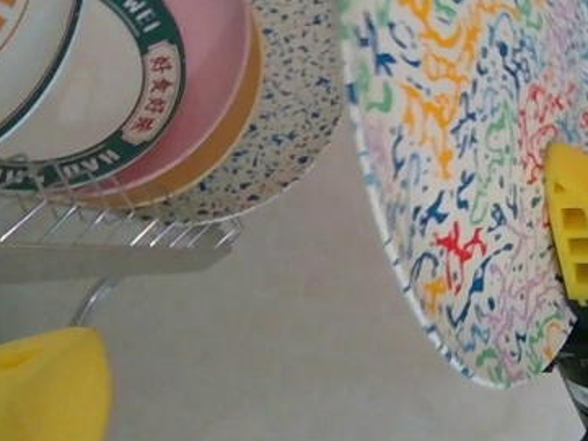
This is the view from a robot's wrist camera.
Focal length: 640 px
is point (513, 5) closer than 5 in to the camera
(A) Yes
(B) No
(B)
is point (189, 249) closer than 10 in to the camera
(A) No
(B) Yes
(A)
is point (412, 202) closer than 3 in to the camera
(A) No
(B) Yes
(A)
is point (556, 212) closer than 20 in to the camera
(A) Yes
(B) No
(A)
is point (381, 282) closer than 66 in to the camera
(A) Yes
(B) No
(A)
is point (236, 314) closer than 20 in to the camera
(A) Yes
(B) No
(B)
